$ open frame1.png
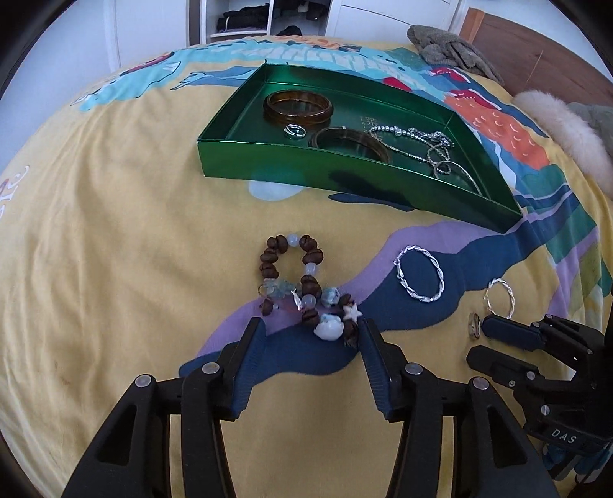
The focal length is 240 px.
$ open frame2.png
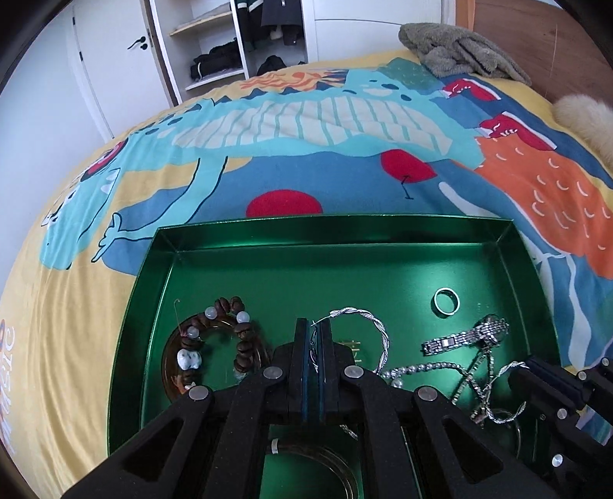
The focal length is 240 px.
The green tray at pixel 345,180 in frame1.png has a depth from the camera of 6.3 inches.
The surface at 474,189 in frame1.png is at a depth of 8.4 inches.
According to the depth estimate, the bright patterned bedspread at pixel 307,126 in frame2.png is 11.4 inches from the camera.
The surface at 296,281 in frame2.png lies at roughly 6.5 inches from the camera.
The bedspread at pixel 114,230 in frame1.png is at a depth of 5.1 inches.
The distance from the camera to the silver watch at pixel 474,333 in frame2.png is 4.8 inches.
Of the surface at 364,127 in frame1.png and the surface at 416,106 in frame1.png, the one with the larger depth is the surface at 416,106 in frame1.png.
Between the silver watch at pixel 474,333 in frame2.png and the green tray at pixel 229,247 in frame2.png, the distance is 7.5 inches.
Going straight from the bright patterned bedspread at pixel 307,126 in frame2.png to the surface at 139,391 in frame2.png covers 13.3 inches.
